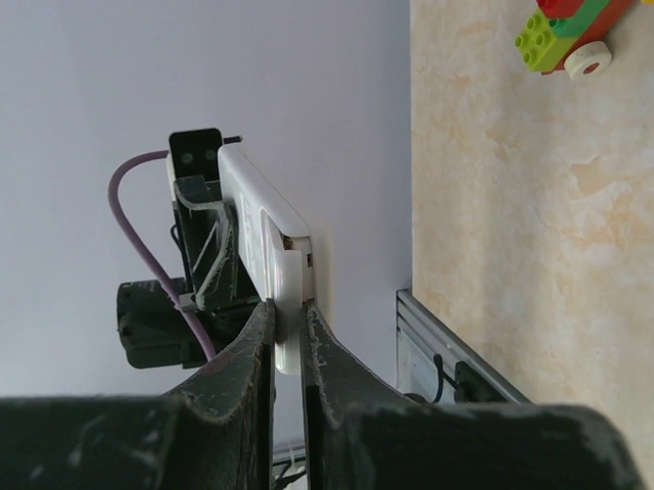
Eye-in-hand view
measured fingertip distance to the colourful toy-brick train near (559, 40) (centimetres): 28.8
